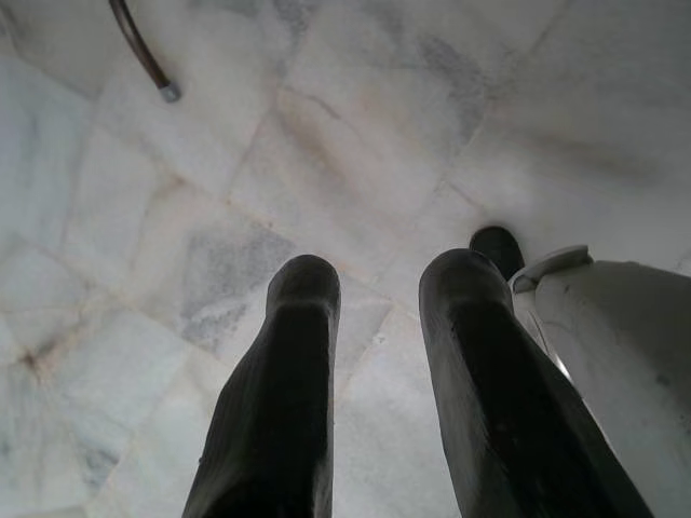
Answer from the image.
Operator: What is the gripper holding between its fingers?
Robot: Nothing
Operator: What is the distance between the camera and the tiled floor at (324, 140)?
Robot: 24.3 inches
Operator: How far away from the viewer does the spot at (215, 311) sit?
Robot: 27.5 inches
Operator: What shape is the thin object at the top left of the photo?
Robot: It is a thin, curved tube or rod.
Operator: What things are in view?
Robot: Two dark gripper fingers, a marble-look floor, a thin curved tube, a whitish object and a small dark rounded object
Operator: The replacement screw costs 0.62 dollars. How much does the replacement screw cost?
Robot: The replacement screw costs 0.62 dollars.
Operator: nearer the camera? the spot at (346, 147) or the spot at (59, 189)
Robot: the spot at (346, 147)
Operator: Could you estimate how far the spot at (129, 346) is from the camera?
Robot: 29.5 inches
